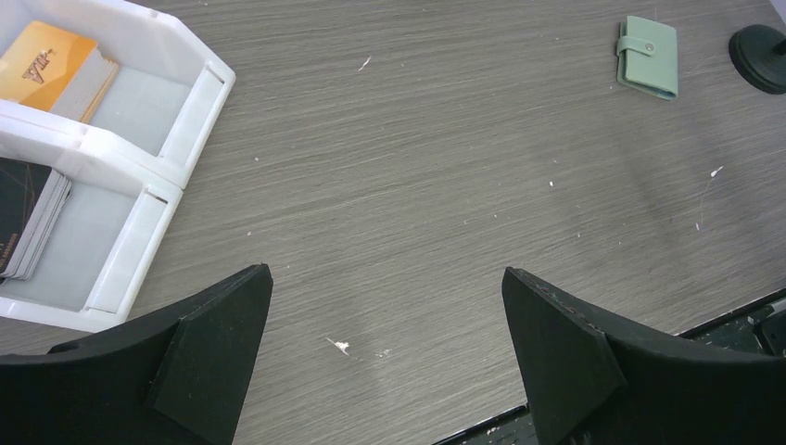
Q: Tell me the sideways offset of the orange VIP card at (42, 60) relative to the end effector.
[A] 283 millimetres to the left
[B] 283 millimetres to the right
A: A
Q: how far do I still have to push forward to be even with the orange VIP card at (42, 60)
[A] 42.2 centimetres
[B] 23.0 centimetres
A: B
